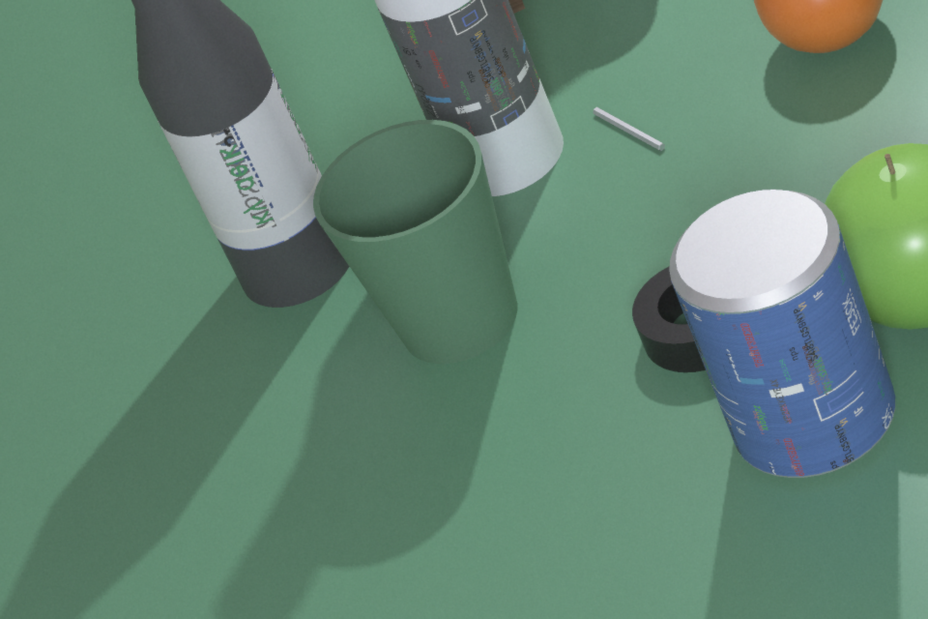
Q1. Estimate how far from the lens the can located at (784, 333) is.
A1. Approx. 4.5 feet.

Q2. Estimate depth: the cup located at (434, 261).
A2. Approx. 4.9 feet.

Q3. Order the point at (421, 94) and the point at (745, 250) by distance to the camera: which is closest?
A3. The point at (745, 250).

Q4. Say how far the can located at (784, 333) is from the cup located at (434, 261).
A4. Approx. 0.7 feet.

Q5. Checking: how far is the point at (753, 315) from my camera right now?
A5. Approx. 4.5 feet.

